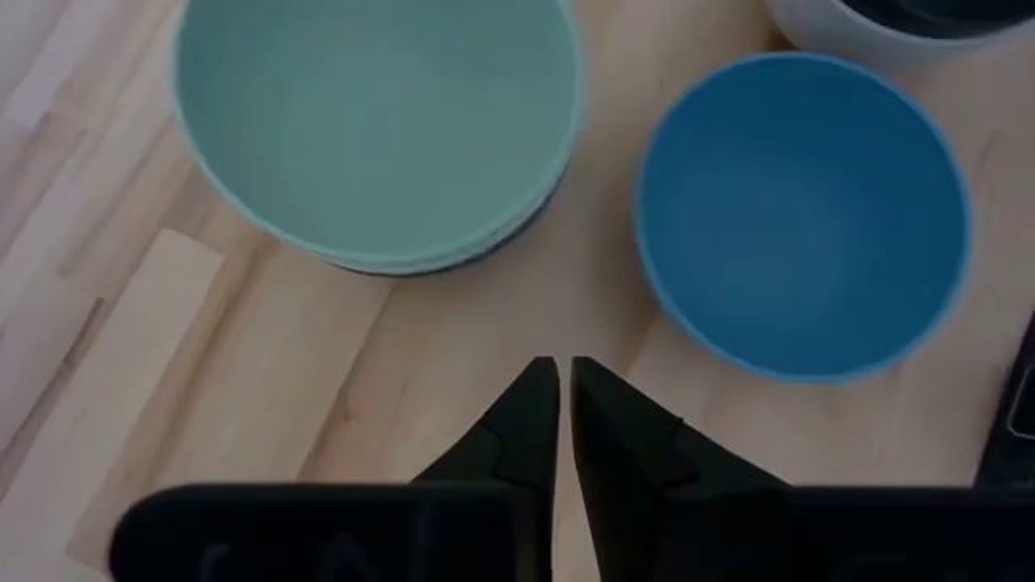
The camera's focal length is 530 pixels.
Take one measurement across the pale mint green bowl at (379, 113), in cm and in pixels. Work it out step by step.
Physical size ≈ 14.4 cm
Edge pixels: (186, 137), (574, 137)
Size in pixels = 574 - 186 = 388 px
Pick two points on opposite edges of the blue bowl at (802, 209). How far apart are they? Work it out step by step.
Physical size ≈ 15.0 cm
Edge pixels: (661, 124), (944, 313)
Size in pixels = sqrt((944 - 661)^2 + (313 - 124)^2) = 340 px
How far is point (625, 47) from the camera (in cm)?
31.7
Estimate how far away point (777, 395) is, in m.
0.295
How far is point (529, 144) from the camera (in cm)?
21.6
